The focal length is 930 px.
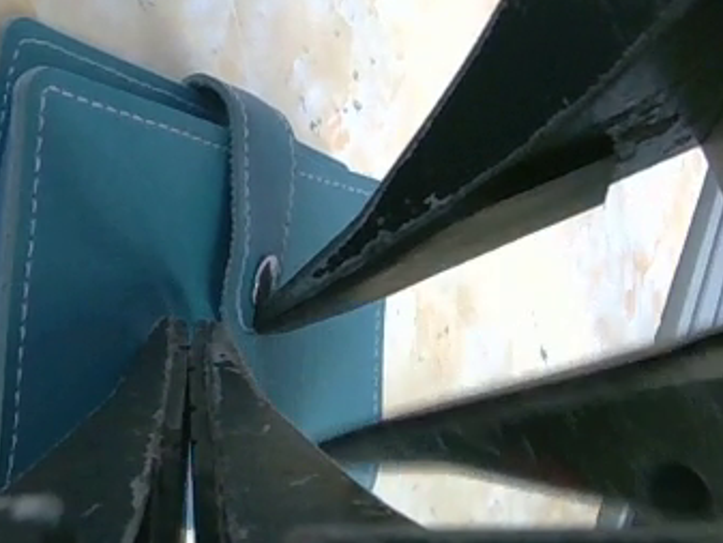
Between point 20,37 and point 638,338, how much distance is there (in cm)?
35.5

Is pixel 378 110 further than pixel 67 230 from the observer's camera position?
Yes

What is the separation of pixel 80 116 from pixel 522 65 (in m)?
0.066

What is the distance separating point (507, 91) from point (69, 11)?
8.4cm

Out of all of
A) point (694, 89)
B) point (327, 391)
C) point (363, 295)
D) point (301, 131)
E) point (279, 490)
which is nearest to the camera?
point (279, 490)

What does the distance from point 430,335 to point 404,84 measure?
7.1cm

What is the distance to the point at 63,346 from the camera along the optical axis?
133mm

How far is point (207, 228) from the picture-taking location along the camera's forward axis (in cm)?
15.8

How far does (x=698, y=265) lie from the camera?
0.540 m

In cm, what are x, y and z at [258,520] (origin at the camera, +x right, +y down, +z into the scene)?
(-0.8, 2.0, 7.4)

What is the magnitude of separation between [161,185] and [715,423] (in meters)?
0.088

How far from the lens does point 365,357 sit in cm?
20.1

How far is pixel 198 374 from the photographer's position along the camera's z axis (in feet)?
0.417

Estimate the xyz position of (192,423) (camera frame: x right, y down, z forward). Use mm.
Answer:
(-21, 19, 113)

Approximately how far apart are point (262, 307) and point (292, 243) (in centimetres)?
1.6

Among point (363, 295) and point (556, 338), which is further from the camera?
point (556, 338)

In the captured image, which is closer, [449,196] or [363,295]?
[449,196]

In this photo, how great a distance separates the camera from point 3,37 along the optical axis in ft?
0.463

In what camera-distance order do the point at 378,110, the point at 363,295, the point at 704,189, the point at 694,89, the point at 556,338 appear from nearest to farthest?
the point at 694,89, the point at 363,295, the point at 378,110, the point at 556,338, the point at 704,189

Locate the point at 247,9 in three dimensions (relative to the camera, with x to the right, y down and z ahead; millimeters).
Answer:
(-25, -57, 199)

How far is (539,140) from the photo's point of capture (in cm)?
11.0

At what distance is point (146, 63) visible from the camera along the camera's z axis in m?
0.172

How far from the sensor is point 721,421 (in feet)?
0.334
